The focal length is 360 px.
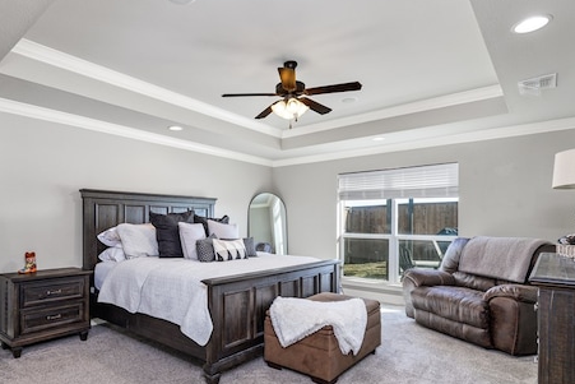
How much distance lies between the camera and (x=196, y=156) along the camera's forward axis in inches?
211

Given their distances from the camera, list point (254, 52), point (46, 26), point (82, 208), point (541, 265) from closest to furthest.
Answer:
point (541, 265) → point (46, 26) → point (254, 52) → point (82, 208)

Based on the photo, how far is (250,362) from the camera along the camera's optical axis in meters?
2.96

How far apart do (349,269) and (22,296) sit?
454 cm

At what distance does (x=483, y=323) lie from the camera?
351 cm

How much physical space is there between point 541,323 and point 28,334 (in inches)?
147

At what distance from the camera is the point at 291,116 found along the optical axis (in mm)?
3390

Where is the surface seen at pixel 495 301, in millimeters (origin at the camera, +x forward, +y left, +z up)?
(3527, -1915, -1036)

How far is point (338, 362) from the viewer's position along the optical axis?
264cm

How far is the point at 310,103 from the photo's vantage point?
3.31m

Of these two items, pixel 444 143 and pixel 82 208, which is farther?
pixel 444 143

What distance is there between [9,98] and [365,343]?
3957mm

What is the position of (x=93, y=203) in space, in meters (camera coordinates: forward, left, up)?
(3.94, 2.21, -0.13)

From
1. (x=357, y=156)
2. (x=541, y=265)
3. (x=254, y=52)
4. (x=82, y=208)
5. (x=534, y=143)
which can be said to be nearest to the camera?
(x=541, y=265)

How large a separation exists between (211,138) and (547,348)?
13.9 ft

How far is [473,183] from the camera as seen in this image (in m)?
4.90

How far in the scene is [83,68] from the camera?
3.28m

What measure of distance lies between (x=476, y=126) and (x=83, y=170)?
462 centimetres

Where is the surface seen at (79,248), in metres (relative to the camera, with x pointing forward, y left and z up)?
(3.83, 2.34, -0.63)

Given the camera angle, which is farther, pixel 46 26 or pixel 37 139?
pixel 37 139

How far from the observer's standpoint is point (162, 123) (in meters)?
4.18

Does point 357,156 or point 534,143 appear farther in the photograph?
point 357,156

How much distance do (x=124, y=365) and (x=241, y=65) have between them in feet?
9.26
